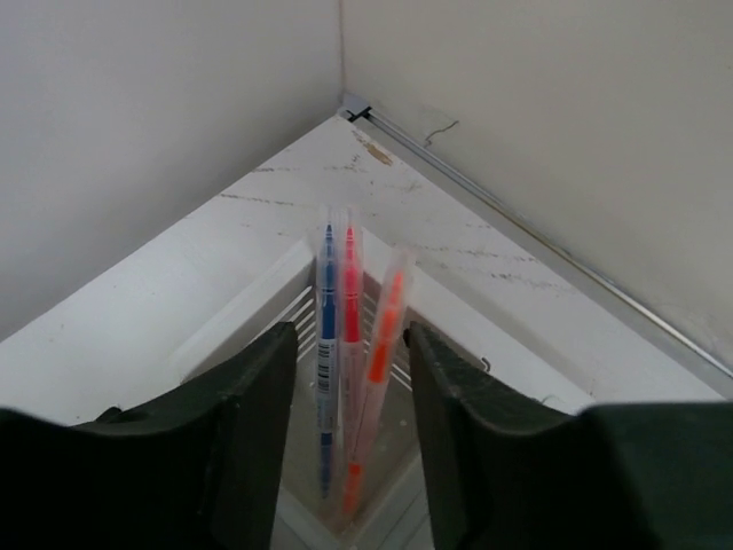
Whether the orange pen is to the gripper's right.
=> Yes
